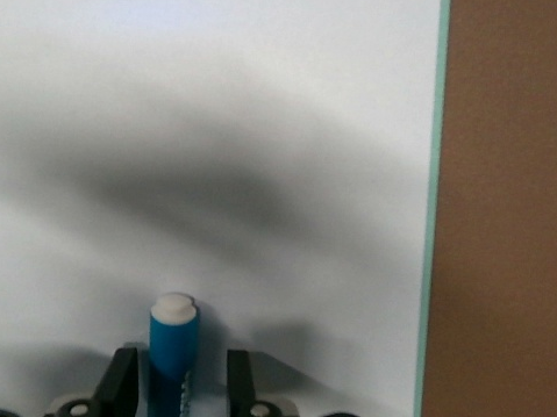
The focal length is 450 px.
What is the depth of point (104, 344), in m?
0.163
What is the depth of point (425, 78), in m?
0.143
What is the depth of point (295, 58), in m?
0.142
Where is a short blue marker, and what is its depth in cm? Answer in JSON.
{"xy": [172, 388], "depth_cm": 14.8}
